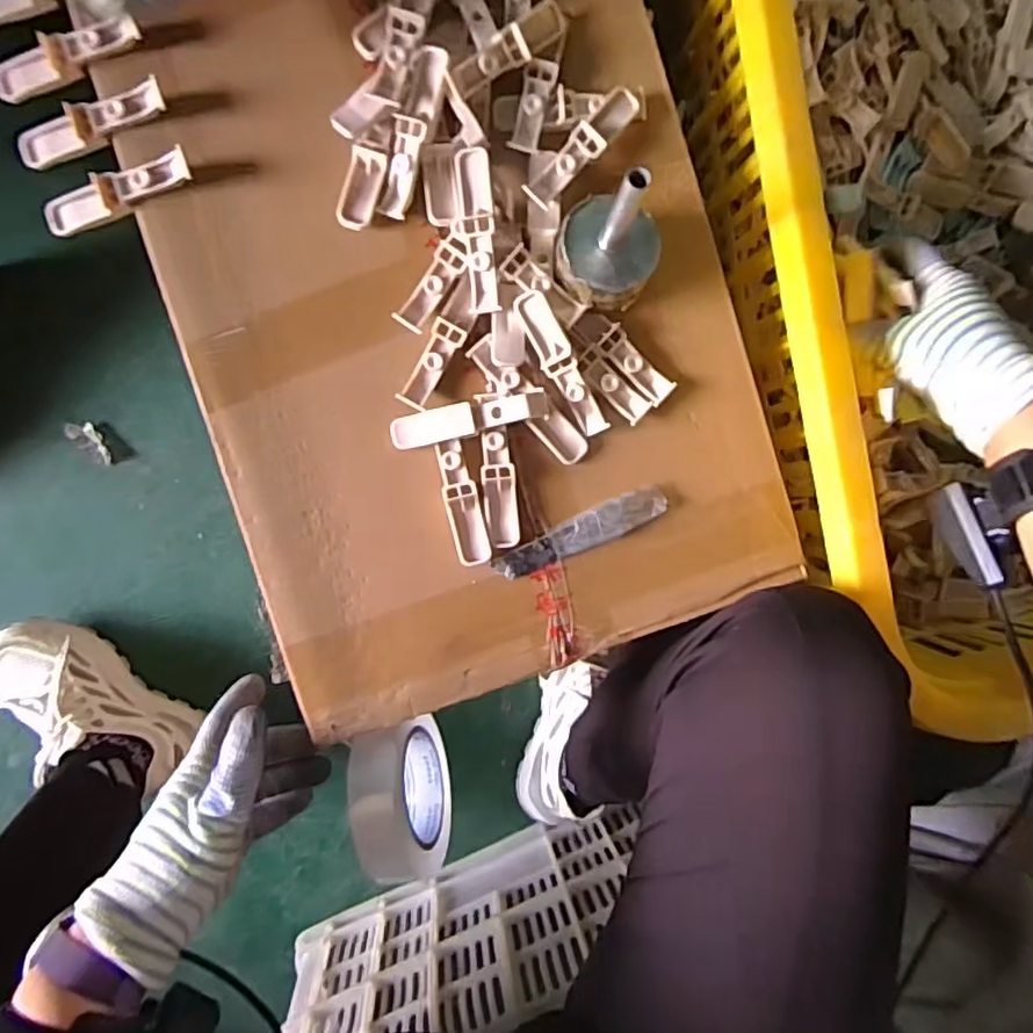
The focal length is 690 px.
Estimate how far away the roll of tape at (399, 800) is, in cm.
50.1
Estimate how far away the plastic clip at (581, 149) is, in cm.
44.8
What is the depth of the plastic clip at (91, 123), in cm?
42.5
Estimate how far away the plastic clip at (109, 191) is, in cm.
42.9
